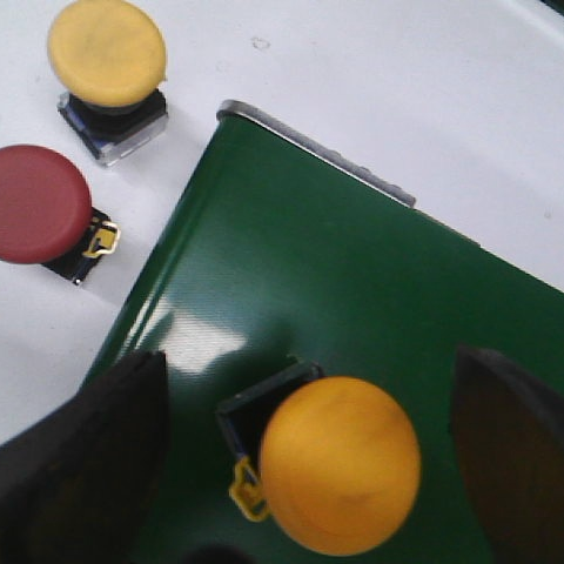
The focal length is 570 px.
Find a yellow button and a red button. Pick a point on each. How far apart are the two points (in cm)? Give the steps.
Yellow button: at (106, 47), depth ≈ 19.5 cm
Red button: at (25, 205), depth ≈ 18.2 cm
Offset across the image ≈ 5.8 cm
Depth offset = 19.5 - 18.2 = 1.3 cm
Distance = √(offset across the image² + depth offset²) = √(5.8² + 1.3²) = 5.9 cm
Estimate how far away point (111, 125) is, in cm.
23.0
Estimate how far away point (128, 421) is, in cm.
9.8
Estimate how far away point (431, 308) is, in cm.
22.0
